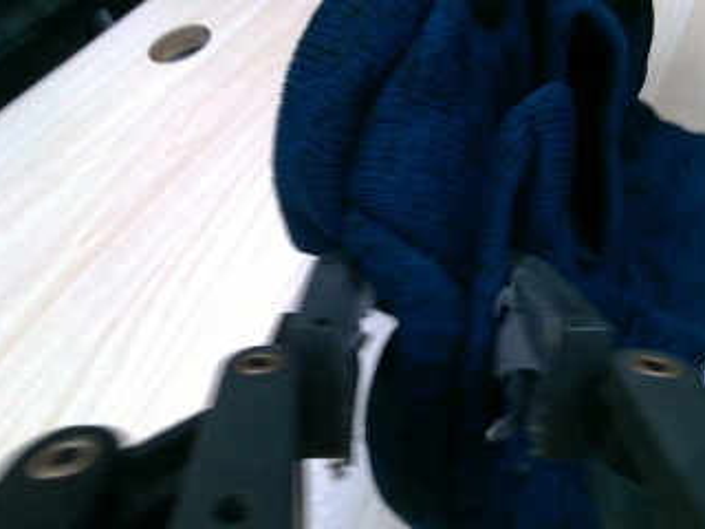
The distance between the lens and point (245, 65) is 341 mm.
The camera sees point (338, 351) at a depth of 76 mm.
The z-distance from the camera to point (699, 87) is 242 mm.
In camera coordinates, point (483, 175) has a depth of 99 mm.
